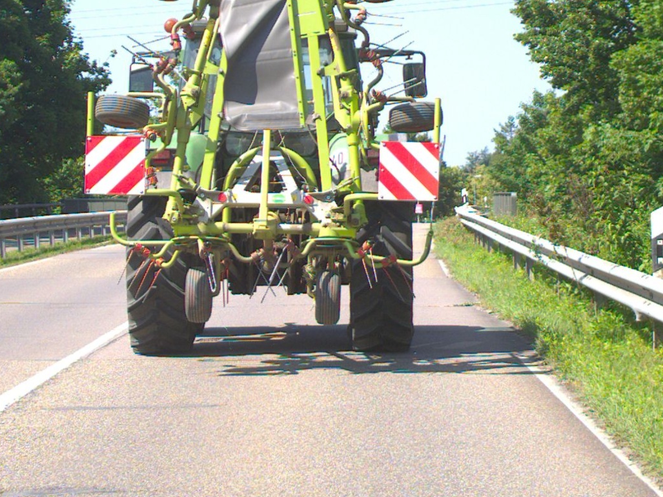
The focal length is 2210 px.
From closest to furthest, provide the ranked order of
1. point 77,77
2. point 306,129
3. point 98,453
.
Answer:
1. point 98,453
2. point 306,129
3. point 77,77

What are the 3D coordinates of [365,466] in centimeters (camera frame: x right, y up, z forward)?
(17, -110, 1125)

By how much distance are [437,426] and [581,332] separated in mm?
5447

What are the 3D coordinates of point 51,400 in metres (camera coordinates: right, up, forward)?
(-1.85, -1.00, 14.59)

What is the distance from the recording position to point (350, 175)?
1596 centimetres

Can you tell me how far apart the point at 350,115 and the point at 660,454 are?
510cm

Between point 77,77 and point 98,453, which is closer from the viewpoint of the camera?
point 98,453

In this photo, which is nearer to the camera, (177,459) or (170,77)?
(177,459)

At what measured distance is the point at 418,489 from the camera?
10.5m

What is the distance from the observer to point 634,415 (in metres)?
12.7

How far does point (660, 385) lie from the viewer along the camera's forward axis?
13.7 meters

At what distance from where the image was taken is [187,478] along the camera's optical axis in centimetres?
1082

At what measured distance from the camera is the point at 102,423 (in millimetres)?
13196

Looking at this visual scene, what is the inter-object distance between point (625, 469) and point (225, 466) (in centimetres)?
201

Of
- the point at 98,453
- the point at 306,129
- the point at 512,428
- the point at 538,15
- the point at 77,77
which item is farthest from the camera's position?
the point at 77,77

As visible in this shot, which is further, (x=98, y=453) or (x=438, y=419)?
(x=438, y=419)

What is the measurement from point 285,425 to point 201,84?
11.8 feet

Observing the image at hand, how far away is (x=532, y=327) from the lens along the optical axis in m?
20.9

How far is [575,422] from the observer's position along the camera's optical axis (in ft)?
43.6

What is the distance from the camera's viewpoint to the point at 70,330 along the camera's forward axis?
855 inches

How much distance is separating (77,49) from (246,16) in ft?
176

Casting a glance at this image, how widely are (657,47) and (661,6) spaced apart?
4.99m

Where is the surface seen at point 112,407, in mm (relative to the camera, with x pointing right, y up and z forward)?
(-1397, -1010, 14133)
